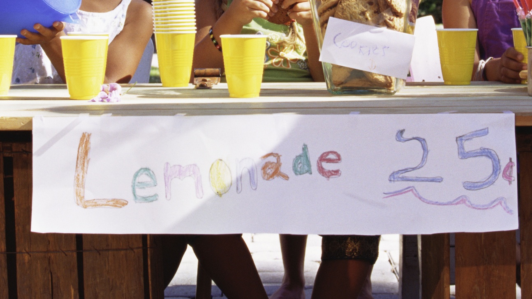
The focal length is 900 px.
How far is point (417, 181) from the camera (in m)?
1.467
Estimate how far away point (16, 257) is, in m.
1.599
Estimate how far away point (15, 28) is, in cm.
178.8
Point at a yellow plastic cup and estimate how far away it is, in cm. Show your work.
Pixel: (84, 64)
Opposite edges: (83, 99), (85, 35)
Size in pixels = √((85 - 83)² + (99 - 35)²) = 64 px
True size ≈ 11.8 cm
Depth = focal length × true size / size in pixels = 900 × 11.8 / 64 = 165.9 cm
